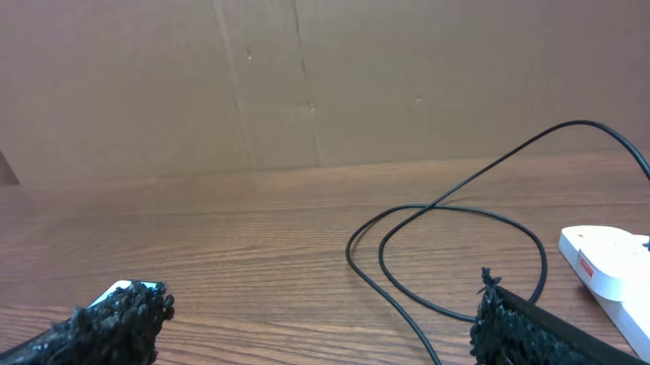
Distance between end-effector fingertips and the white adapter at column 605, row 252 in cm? 28.3 cm
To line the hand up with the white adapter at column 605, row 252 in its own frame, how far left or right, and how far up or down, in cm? 22.7 cm to the right, 9.0 cm down
